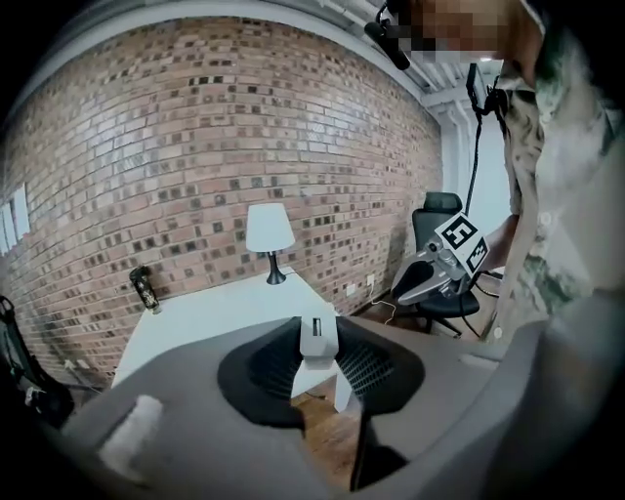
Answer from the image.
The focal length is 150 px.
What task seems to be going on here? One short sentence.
Someone seems to be moving hand-held grippers around near a table, but nothing is clearly being gripped yet.
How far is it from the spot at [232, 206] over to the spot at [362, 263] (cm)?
98.2 cm
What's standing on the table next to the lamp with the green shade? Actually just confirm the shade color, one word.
White
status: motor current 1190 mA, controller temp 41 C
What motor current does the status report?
The motor current is 1190 mA.
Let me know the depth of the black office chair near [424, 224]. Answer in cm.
101.5 cm
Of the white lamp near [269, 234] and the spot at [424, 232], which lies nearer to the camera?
the white lamp near [269, 234]
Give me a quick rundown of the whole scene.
It's a fisheye view of a room with a brick wall and a white table holding a lamp and a small dark object. A black office chair sits further back, and a person on the right has a second gripper with black-and-white markers on it. The dark jaws of the camera's own gripper are in the foreground.
